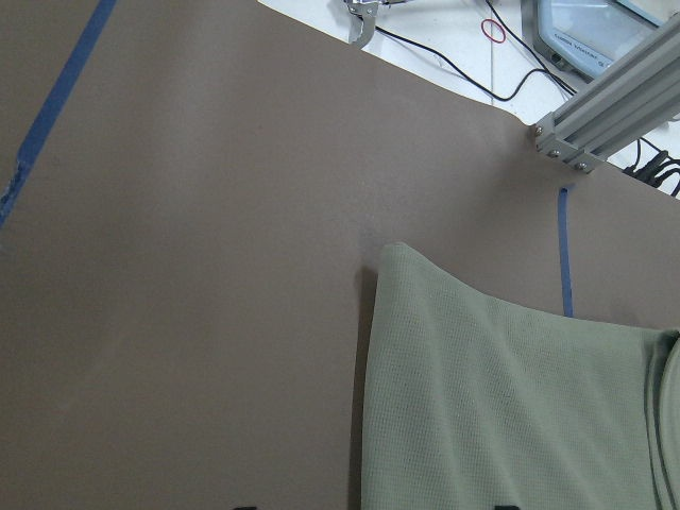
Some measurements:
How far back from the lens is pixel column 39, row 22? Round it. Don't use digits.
thirty-one centimetres
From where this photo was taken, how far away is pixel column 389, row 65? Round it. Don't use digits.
forty-three centimetres
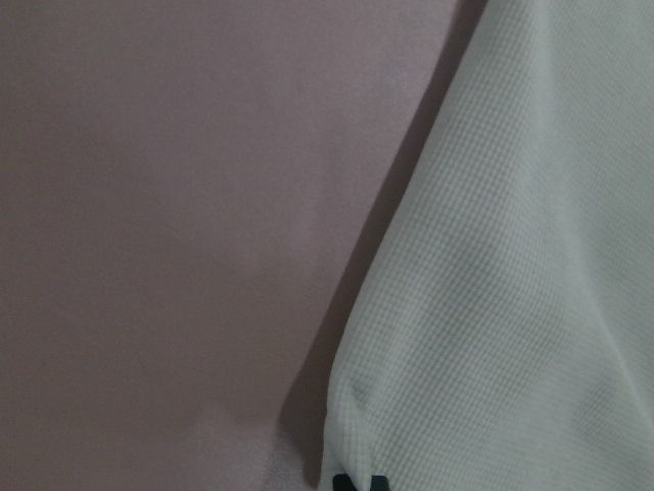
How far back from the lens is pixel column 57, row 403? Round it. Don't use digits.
thirteen centimetres
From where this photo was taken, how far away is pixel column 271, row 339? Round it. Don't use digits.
fifteen centimetres
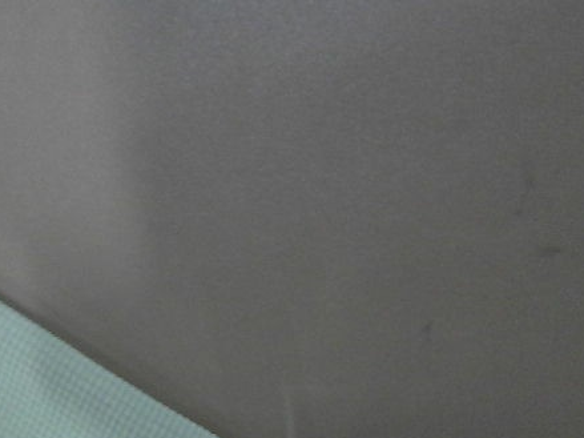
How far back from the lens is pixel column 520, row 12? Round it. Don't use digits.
fourteen centimetres
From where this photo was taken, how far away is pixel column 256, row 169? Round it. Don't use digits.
fifteen centimetres
